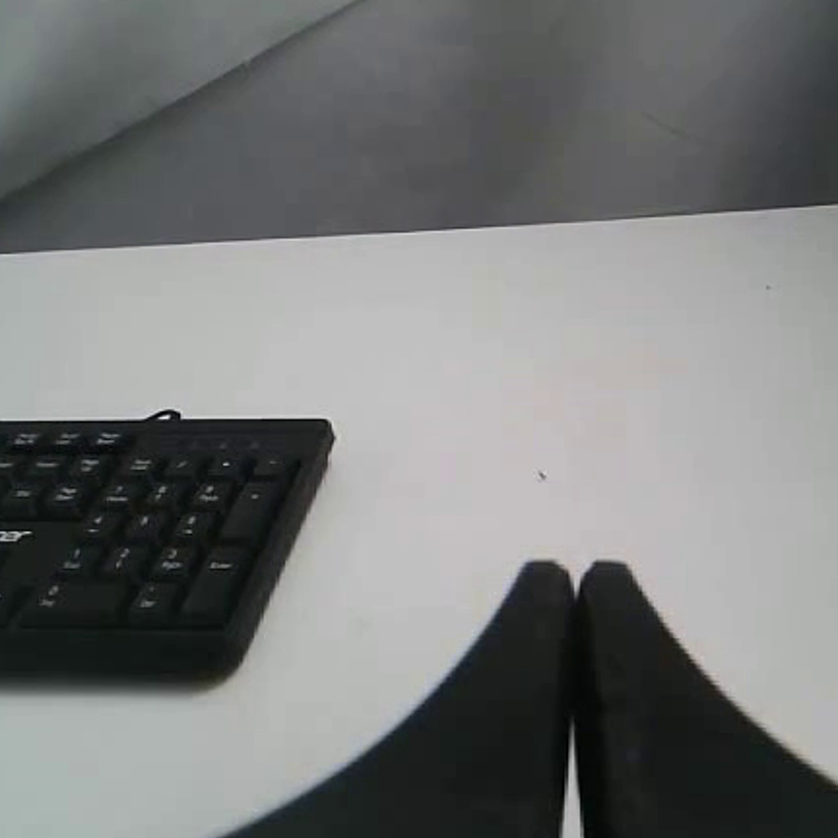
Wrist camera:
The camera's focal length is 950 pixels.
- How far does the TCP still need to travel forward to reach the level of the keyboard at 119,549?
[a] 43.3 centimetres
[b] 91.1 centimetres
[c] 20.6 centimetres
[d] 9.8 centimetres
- c
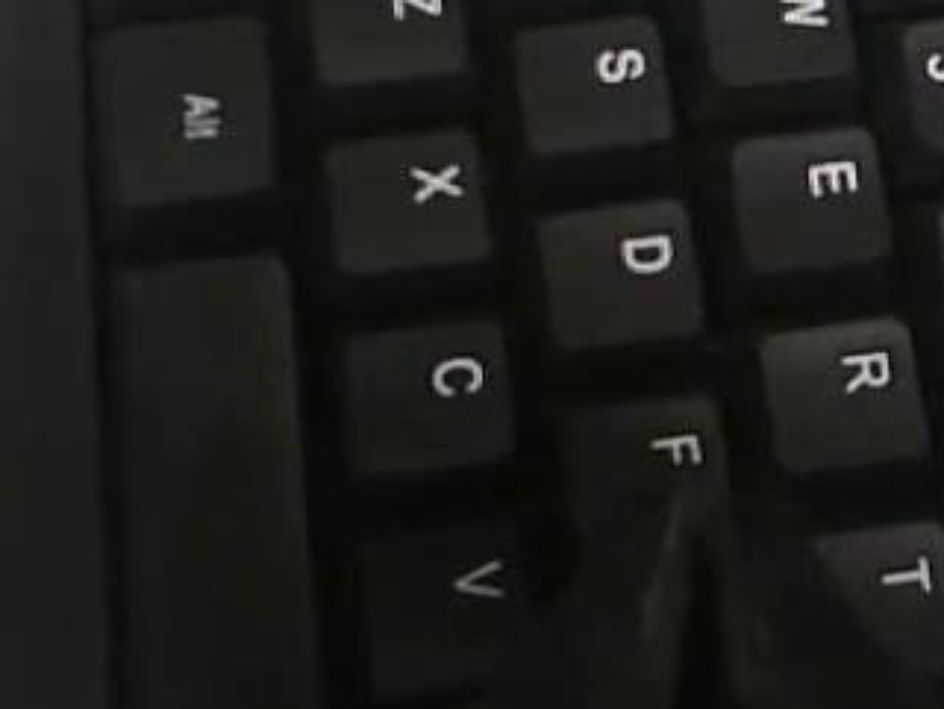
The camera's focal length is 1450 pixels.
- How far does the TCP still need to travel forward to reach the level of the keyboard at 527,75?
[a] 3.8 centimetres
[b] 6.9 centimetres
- a
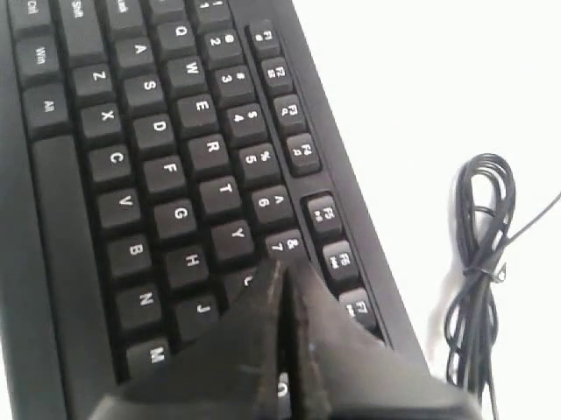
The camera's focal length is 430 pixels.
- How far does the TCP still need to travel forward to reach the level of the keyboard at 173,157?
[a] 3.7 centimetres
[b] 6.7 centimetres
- b
